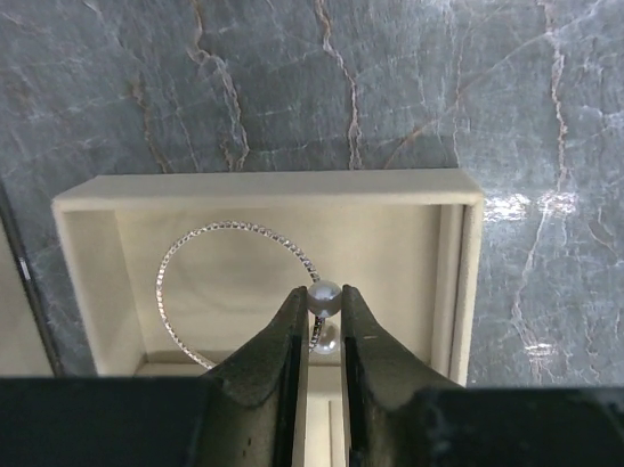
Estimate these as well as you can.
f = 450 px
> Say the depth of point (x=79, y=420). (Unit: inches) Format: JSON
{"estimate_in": 1.3}
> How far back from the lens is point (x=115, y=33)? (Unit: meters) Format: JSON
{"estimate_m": 0.148}
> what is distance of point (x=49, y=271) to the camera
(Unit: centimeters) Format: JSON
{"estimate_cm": 18.5}
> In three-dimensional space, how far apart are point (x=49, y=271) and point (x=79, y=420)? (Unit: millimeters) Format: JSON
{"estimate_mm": 176}
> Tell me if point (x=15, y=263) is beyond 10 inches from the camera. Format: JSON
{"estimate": false}
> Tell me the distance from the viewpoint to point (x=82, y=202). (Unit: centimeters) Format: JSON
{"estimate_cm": 13.9}
